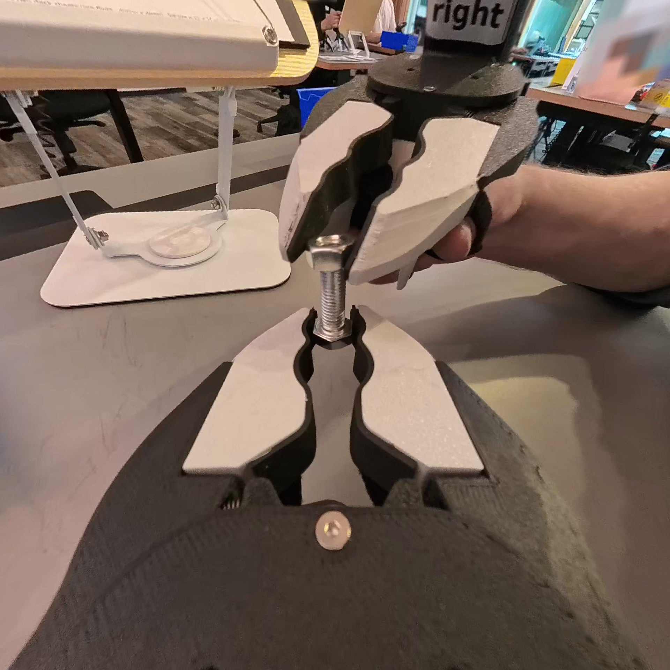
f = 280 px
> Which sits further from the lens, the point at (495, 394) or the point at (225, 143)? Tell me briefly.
The point at (225, 143).
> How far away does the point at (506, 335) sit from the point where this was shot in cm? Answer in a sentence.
That's 27.7 centimetres.
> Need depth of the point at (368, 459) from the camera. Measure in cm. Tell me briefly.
Somewhere near 7.1 centimetres.
